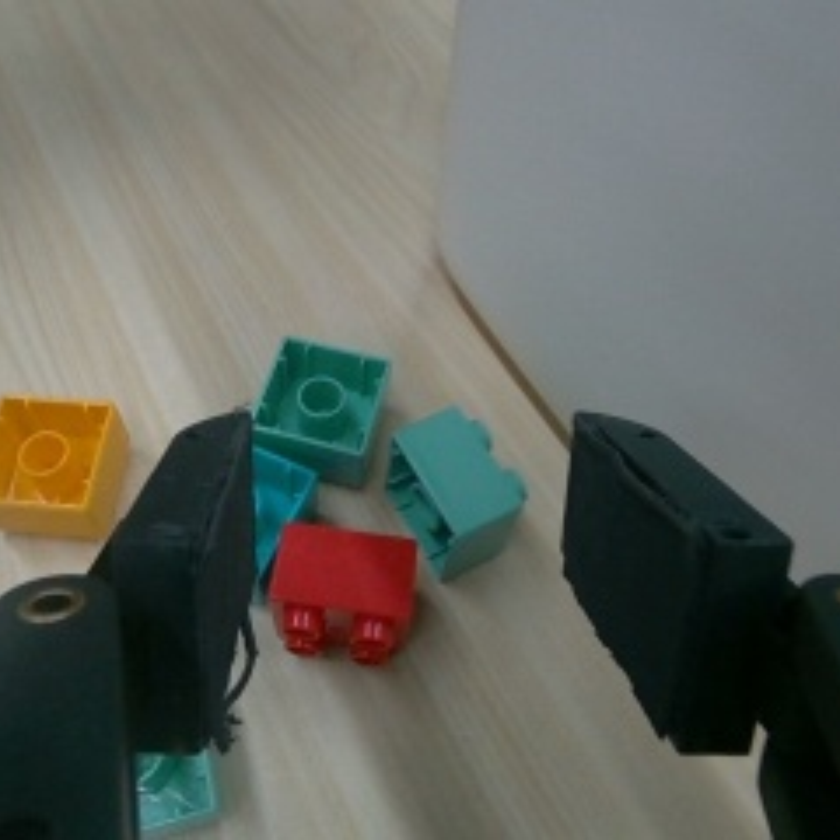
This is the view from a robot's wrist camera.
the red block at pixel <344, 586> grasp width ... 3cm
